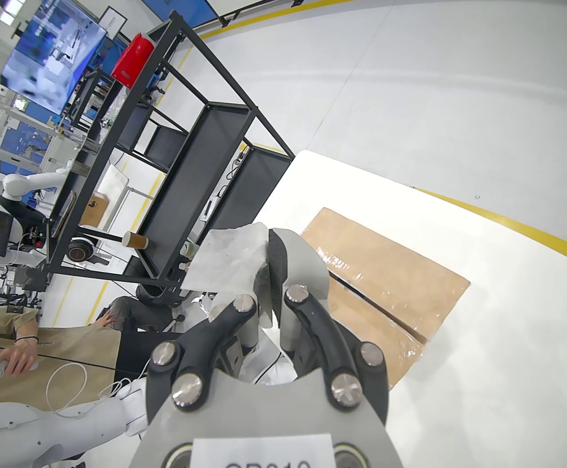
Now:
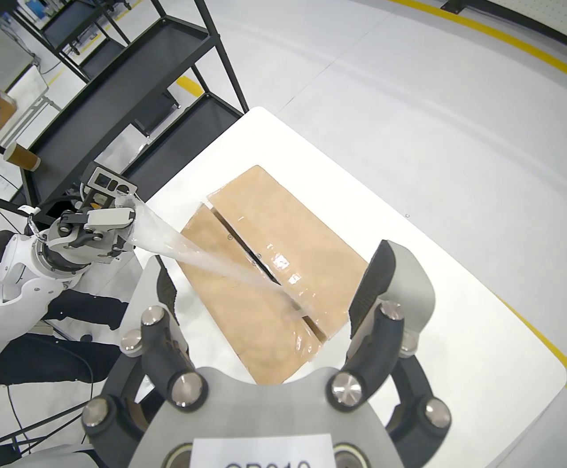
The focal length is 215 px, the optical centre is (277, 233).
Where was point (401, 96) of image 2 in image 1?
[428, 82]
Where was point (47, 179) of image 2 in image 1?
[158, 253]
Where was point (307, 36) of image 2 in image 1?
[317, 62]
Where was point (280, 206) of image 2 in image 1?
[354, 237]
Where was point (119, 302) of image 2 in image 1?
hidden
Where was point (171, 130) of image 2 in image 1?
[231, 186]
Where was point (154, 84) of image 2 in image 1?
[219, 162]
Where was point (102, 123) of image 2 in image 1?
[189, 201]
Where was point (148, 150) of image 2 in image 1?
[218, 208]
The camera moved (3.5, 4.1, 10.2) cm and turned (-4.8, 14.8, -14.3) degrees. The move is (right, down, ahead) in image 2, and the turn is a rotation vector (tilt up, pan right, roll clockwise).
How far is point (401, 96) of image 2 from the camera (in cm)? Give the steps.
Same point in image 1: (428, 82)
Lens distortion: too large to triangulate
Depth ≈ 125.9 cm
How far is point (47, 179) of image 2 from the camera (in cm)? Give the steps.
Same point in image 1: (158, 253)
Lens distortion: too large to triangulate
Depth ≈ 64.6 cm
